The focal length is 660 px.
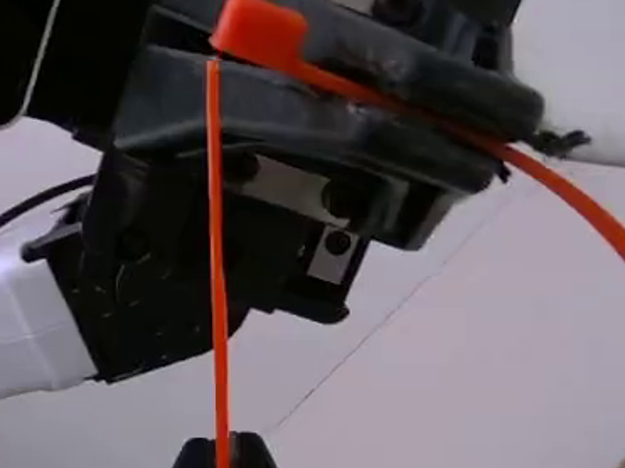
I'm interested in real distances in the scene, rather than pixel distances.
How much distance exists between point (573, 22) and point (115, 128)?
25.69 inches

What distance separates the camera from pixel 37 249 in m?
0.210

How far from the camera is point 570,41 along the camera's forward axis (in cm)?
70.8

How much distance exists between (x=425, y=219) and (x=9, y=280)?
15.5 centimetres

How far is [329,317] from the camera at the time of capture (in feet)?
0.534

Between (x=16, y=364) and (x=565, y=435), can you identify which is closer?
(x=16, y=364)

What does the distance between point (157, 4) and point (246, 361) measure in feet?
2.444

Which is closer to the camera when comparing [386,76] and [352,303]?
[386,76]

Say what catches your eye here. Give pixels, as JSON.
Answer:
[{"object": "red cable tie", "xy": [219, 260]}]

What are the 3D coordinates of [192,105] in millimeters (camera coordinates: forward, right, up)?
(99, -18, 20)

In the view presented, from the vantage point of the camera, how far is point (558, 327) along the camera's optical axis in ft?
2.128

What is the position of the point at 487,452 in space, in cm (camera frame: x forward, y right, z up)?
(59.1, 14.8, -18.7)

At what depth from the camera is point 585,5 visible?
0.648 metres

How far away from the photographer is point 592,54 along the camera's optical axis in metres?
0.699

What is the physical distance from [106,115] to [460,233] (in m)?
0.773

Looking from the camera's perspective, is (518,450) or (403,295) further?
(403,295)

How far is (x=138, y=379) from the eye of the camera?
80.4 centimetres

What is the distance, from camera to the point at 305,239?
157mm
